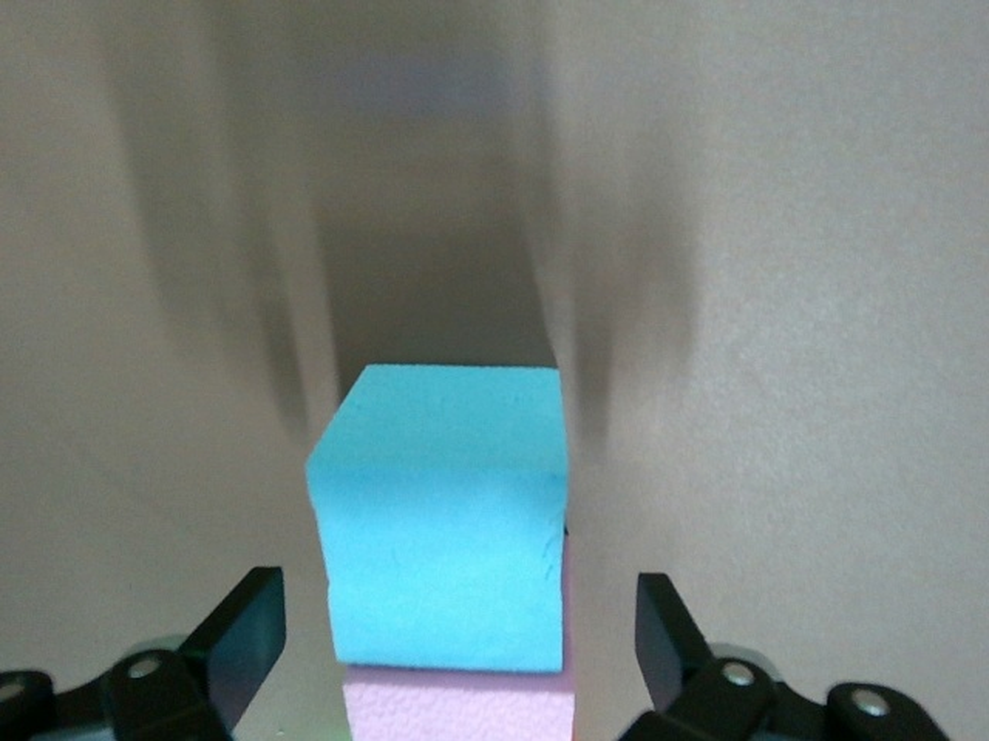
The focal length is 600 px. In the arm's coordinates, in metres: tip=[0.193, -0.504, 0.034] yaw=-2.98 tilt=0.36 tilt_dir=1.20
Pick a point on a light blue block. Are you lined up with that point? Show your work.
Light blue block: pixel (444, 517)
Going straight down, the gripper lands at: (461, 603)
Error right in the image ≈ 0.002 m
Error up in the image ≈ 0.040 m
Image right, in the arm's axes = (cos(yaw), sin(yaw)) = (cos(-2.98), sin(-2.98)) = (-0.987, -0.161)
Image up, in the arm's axes = (-sin(yaw), cos(yaw)) = (0.161, -0.987)
Move = error right * image right + error up * image up = 0.002 * (-0.987, -0.161) + 0.040 * (0.161, -0.987) = (0.004, -0.040) m
New position = tip + move = (0.193, -0.504) + (0.004, -0.040) = (0.197, -0.544) m
Length of the move = sqrt(0.004^2 + (-0.040)^2) = 0.040 m
Lined up (within 0.02 m)? 0.040 >= 0.02, so no
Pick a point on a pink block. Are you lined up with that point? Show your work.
Pink block: pixel (458, 712)
Going straight down, the gripper lands at: (461, 603)
Error right in the image ≈ 0.002 m
Error up in the image ≈ -0.017 m
Image right, in the arm's axes = (cos(yaw), sin(yaw)) = (cos(-2.98), sin(-2.98)) = (-0.987, -0.161)
Image up, in the arm's axes = (-sin(yaw), cos(yaw)) = (0.161, -0.987)
Move = error right * image right + error up * image up = 0.002 * (-0.987, -0.161) + (-0.017) * (0.161, -0.987) = (-0.005, 0.016) m
New position = tip + move = (0.193, -0.504) + (-0.005, 0.016) = (0.188, -0.488) m
Length of the move = sqrt((-0.005)^2 + 0.016^2) = 0.017 m
Lined up (within 0.02 m)? 0.017 < 0.02, so yes
